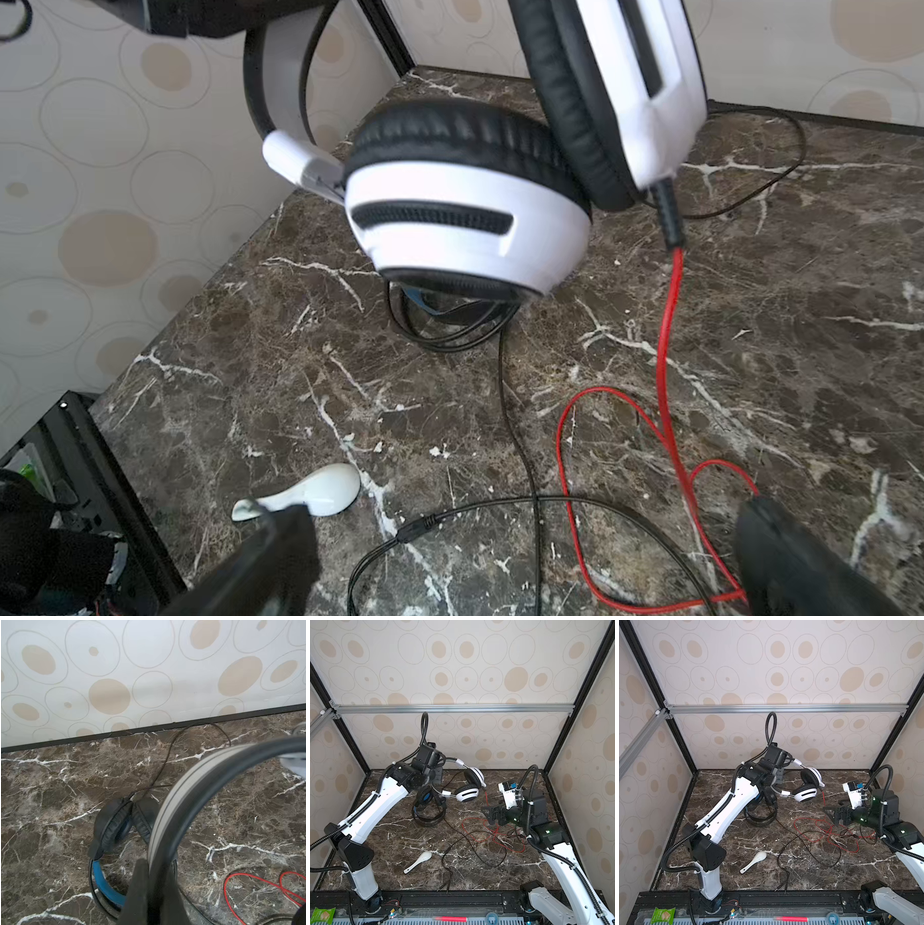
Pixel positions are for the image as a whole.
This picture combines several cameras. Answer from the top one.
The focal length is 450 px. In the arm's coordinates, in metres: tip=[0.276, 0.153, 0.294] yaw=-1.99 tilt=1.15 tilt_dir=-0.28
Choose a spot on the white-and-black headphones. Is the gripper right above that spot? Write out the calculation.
White-and-black headphones: at (466, 220)
Going straight down, the gripper lands at: (645, 604)
Offset right in the image ≈ -0.017 m
Offset up in the image ≈ 0.081 m
Image right, in the arm's axes = (cos(yaw), sin(yaw)) = (cos(-1.99), sin(-1.99)) = (-0.407, -0.913)
Image up, in the arm's axes = (-sin(yaw), cos(yaw)) = (0.913, -0.407)
Move = offset right × image right + offset up × image up = -0.017 × (-0.407, -0.913) + 0.081 × (0.913, -0.407) = (0.081, -0.017) m
Goal = tip + move = (0.276, 0.153) + (0.081, -0.017) = (0.357, 0.136) m
Length of the move = √(0.081² + (-0.017)²) = 0.083 m
Lined up (within 0.02 m)? 0.083 ≥ 0.02, so no
